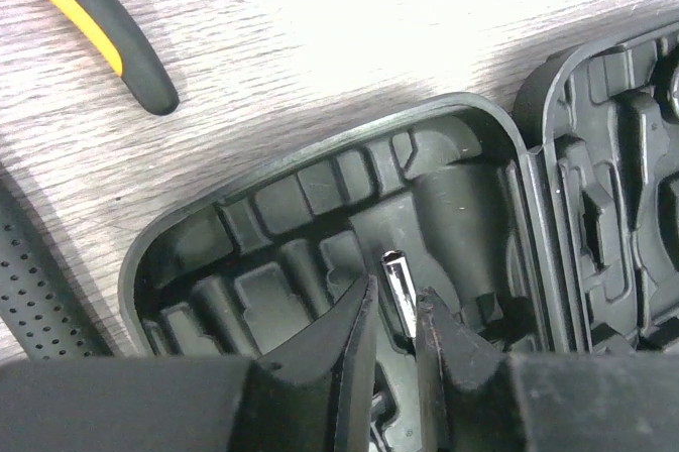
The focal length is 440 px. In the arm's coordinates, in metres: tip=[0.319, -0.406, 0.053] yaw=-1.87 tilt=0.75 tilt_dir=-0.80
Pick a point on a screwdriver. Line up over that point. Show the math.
Screwdriver: at (99, 16)
Spot straight below the gripper: (382, 284)
Error right in the image ≈ -0.078 m
Error up in the image ≈ 0.083 m
Image right, in the arm's axes = (cos(yaw), sin(yaw)) = (cos(-1.87), sin(-1.87)) = (-0.295, -0.956)
Image up, in the arm's axes = (-sin(yaw), cos(yaw)) = (0.956, -0.295)
Move = error right * image right + error up * image up = -0.078 * (-0.295, -0.956) + 0.083 * (0.956, -0.295) = (0.102, 0.050) m
New position = tip + move = (0.319, -0.406) + (0.102, 0.050) = (0.421, -0.356) m
Length of the move = sqrt(0.102^2 + 0.050^2) = 0.114 m
Already lined up (within 0.02 m)? 0.114 >= 0.02, so no
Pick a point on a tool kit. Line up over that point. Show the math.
Tool kit: at (577, 213)
Spot straight below the gripper: (382, 284)
Error right in the image ≈ 0.089 m
Error up in the image ≈ 0.020 m
Image right, in the arm's axes = (cos(yaw), sin(yaw)) = (cos(-1.87), sin(-1.87)) = (-0.295, -0.956)
Image up, in the arm's axes = (-sin(yaw), cos(yaw)) = (0.956, -0.295)
Move = error right * image right + error up * image up = 0.089 * (-0.295, -0.956) + 0.020 * (0.956, -0.295) = (-0.007, -0.091) m
New position = tip + move = (0.319, -0.406) + (-0.007, -0.091) = (0.312, -0.497) m
Length of the move = sqrt((-0.007)^2 + (-0.091)^2) = 0.091 m
Already lined up (within 0.02 m)? 0.091 >= 0.02, so no
